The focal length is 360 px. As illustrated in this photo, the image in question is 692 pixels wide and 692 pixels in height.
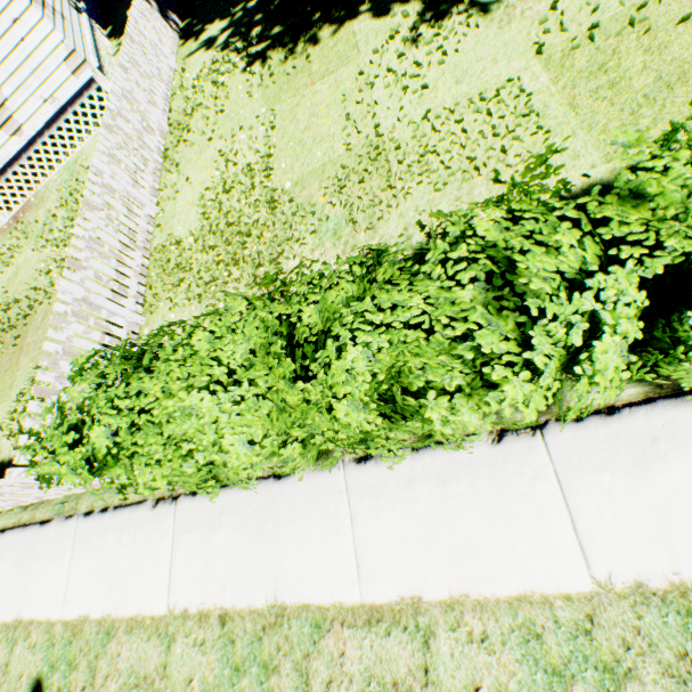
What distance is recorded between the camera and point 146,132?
24.3ft

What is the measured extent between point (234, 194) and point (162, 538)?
5234 mm

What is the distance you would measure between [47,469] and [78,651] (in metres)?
2.99

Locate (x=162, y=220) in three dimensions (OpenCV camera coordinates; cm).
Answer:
(-350, -239, 689)

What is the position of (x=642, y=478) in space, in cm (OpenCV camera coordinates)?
(212, 95, 266)

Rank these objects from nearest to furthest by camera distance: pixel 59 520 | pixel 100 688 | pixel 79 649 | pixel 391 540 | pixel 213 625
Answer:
1. pixel 391 540
2. pixel 213 625
3. pixel 100 688
4. pixel 79 649
5. pixel 59 520

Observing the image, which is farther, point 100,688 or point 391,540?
point 100,688

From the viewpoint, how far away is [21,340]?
24.9 ft

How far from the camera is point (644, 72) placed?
3.87m

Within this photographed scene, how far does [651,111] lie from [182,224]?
6.64 m

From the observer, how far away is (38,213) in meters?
9.74

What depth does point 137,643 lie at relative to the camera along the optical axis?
3.84 meters

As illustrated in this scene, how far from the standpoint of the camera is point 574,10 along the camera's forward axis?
4555mm

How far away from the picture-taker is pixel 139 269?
20.3 feet

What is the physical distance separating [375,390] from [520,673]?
2.38 m

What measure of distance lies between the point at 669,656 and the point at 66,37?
1414 cm

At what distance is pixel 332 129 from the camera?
5.71 meters

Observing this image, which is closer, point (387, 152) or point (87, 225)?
point (387, 152)

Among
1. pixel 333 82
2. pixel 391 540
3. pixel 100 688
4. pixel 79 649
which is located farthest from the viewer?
pixel 333 82

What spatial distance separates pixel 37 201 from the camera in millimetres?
10107

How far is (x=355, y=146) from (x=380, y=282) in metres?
3.89

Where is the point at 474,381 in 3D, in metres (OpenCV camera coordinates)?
(0.65, 0.18, 1.85)

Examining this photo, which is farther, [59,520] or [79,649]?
[59,520]
